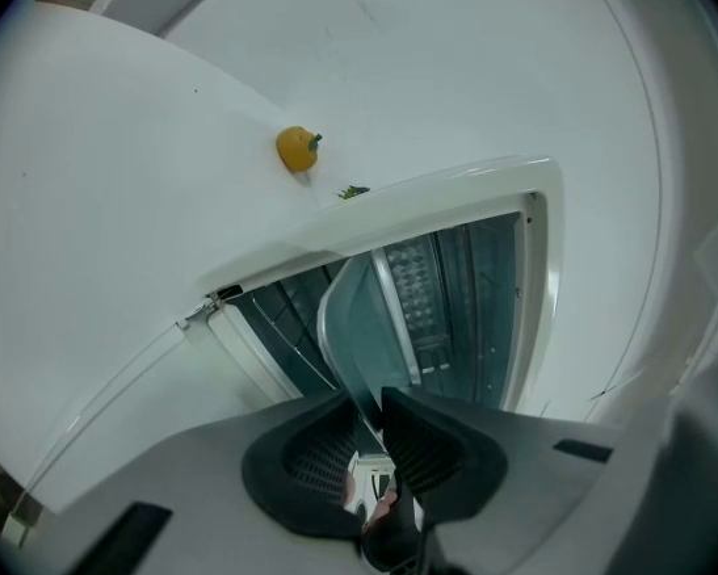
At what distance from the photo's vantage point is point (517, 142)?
1.174ft

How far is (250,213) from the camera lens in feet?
0.792

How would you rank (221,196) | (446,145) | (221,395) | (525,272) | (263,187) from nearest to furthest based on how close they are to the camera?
(525,272), (221,395), (221,196), (263,187), (446,145)

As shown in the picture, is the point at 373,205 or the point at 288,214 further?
the point at 288,214

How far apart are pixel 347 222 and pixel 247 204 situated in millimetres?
219

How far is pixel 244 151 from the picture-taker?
25.1 centimetres

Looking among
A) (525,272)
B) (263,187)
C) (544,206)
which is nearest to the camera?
(544,206)

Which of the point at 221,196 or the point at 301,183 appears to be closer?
the point at 221,196

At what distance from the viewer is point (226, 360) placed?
13.6cm

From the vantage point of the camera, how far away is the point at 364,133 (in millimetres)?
410

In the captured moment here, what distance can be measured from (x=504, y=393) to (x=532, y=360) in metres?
0.069

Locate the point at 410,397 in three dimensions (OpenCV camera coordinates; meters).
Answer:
(0.023, 0.051, 0.082)

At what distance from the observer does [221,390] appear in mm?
134

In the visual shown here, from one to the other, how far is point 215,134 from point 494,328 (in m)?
0.407

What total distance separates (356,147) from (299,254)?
0.456 meters

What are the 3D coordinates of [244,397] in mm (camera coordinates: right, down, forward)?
(-98, 93, 144)

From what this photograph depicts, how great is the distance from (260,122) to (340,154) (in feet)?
0.652

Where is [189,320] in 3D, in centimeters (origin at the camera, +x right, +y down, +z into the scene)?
(-12.1, 2.3, 11.7)

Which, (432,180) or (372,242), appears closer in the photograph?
(432,180)

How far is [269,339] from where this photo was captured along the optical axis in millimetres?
174

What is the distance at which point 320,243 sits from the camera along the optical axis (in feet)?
0.336

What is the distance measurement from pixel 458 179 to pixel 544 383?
78.8cm

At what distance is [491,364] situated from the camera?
0.191 meters
